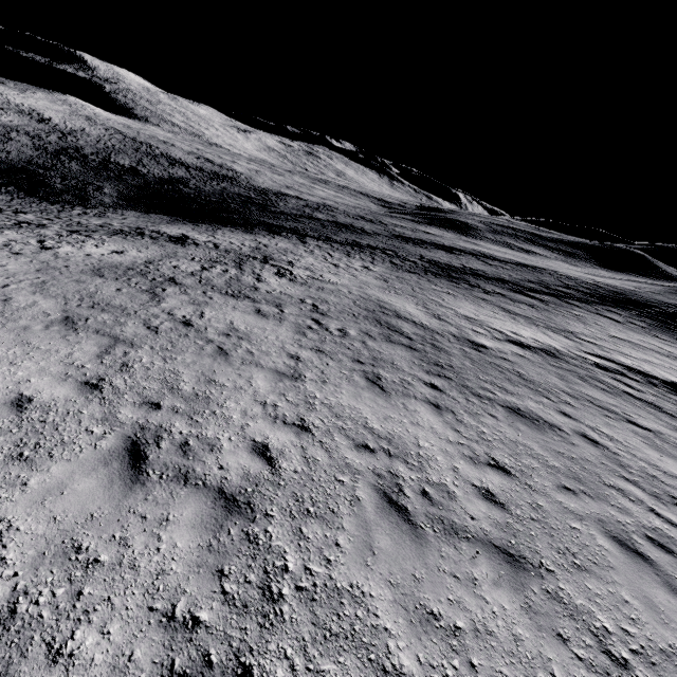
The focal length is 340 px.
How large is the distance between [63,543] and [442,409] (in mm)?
7620

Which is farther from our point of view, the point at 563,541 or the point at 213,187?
the point at 213,187

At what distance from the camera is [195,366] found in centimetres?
813

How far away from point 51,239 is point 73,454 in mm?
19674

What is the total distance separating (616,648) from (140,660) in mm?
5321

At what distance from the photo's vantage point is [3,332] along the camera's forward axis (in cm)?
776

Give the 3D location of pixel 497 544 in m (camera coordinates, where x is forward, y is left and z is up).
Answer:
(5.14, -2.42, -3.13)

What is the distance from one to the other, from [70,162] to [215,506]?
8494 centimetres

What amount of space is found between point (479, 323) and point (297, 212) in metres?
50.7

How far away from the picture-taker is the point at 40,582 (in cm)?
344

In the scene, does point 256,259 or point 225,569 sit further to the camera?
point 256,259

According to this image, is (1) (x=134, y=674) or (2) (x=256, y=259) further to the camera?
(2) (x=256, y=259)

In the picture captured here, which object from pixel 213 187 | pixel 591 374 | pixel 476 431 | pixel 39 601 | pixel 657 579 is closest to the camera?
pixel 39 601

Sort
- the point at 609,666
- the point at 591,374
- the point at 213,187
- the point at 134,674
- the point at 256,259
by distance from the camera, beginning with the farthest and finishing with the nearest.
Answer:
the point at 213,187
the point at 256,259
the point at 591,374
the point at 609,666
the point at 134,674

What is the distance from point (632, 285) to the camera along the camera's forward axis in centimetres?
4344

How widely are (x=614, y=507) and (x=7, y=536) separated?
31.2 feet

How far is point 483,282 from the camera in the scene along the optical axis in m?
31.7

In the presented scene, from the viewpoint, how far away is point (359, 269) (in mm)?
28172

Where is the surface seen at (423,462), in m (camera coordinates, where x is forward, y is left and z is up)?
(6.55, -1.65, -2.41)

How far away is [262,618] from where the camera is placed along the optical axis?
357 cm

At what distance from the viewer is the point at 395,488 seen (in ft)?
18.9

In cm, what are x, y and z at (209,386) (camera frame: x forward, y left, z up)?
(745, 283, -106)

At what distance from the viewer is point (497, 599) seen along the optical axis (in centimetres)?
434
